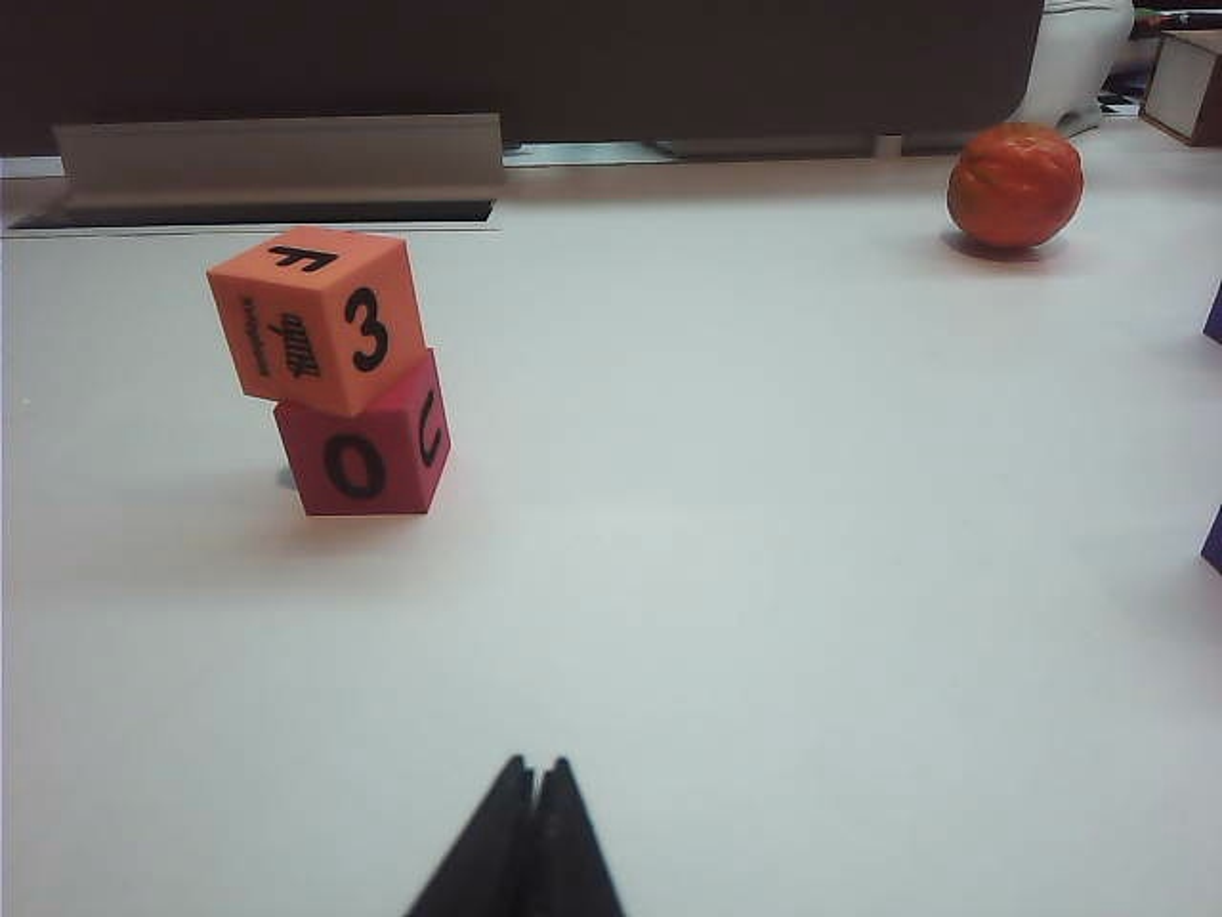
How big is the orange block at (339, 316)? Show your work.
Real size ~ 7.1 cm
Opposite edges: (229, 350), (414, 294)
Size in pixels = sqrt((414 - 229)**2 + (350 - 294)**2) = 193 px
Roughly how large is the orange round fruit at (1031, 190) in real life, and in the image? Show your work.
Real size ~ 7.4 cm
Opposite edges: (956, 165), (1076, 205)
Size in pixels = sqrt((1076 - 956)**2 + (205 - 165)**2) = 126 px
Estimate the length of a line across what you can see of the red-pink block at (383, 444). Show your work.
Real size ~ 6.5 cm
Opposite edges: (292, 473), (445, 425)
Size in pixels = sqrt((445 - 292)**2 + (473 - 425)**2) = 160 px
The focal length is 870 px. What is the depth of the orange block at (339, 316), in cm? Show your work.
Depth = focal length * real size / size in pixels = 870 * 7.1 / 193 = 32.0 cm
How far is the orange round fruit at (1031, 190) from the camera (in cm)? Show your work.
Depth = focal length * real size / size in pixels = 870 * 7.4 / 126 = 51.1 cm
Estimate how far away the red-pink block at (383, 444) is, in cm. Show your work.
Depth = focal length * real size / size in pixels = 870 * 6.5 / 160 = 35.3 cm
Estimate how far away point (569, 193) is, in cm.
68.9
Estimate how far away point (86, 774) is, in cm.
25.6
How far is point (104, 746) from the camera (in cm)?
26.5
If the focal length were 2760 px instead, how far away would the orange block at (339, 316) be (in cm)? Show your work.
Depth = focal length * real size / size in pixels = 2760 * 7.1 / 193 = 101.5 cm
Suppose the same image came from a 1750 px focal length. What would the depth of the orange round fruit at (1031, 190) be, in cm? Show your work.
Depth = focal length * real size / size in pixels = 1750 * 7.4 / 126 = 102.8 cm
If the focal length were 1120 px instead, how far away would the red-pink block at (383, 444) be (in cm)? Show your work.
Depth = focal length * real size / size in pixels = 1120 * 6.5 / 160 = 45.5 cm
